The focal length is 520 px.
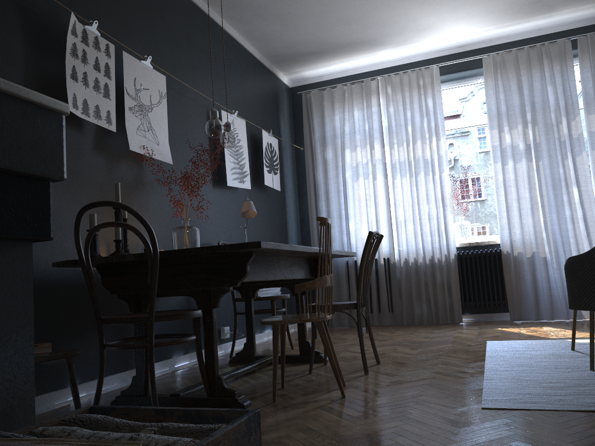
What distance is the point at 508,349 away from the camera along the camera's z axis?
3413 millimetres

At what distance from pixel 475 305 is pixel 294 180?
250 centimetres

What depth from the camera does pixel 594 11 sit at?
5.10 m

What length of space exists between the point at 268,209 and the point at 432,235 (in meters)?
1.75

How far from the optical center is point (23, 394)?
1.02 m

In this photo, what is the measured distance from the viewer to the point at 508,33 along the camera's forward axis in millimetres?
5435

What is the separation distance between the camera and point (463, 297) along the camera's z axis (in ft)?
17.6

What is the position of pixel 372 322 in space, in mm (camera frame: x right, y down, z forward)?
(826, 1011, 5700)

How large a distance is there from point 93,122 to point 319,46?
3.08 meters

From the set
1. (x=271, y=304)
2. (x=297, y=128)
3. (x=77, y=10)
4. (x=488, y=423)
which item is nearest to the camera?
(x=488, y=423)

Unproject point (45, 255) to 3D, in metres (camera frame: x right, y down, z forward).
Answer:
(-1.29, 0.12, 2.64)

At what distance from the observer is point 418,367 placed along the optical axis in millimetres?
3018

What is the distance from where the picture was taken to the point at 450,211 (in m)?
5.46

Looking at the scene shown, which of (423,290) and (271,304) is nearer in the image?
(271,304)

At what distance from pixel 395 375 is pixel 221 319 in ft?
6.09

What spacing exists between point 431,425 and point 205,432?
126 cm

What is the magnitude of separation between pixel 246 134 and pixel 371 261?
2.22 m

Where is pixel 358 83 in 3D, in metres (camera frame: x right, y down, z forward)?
(0.70, -1.69, 5.90)

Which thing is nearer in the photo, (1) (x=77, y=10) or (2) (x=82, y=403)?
(2) (x=82, y=403)

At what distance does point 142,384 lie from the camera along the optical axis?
2.49 m

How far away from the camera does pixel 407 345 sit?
399cm

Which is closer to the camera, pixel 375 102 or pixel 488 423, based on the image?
pixel 488 423

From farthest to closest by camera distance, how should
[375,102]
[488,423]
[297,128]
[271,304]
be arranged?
[297,128]
[375,102]
[271,304]
[488,423]
